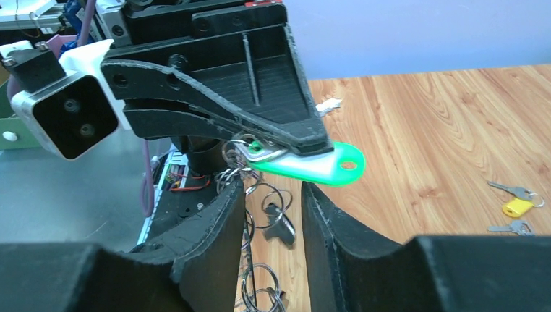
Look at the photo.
Which of these two is further from the camera: pixel (198, 132), pixel (408, 108)? Reply in plain English.

Of pixel (198, 132) and pixel (408, 108), the more distant from the viewpoint is pixel (408, 108).

depth from camera for pixel (252, 24)
Give it in meters. No need to be exact. Reply in plain English.

The range from the camera to pixel (252, 24) is 0.16 m.

Can you tell if pixel (177, 24) is closer to the camera than pixel (144, 201)? True or false?

True

Pixel (343, 201) is how far from the camera? Give it in meters. No need to be exact. Reply in plain English.

The distance from the camera to pixel (343, 201) is 0.45 m.

camera to pixel (431, 196) distance pls
Give it in meters. No need to be exact. Reply in plain English.

Along the camera's viewing axis, pixel (431, 196) is 0.44 m out.

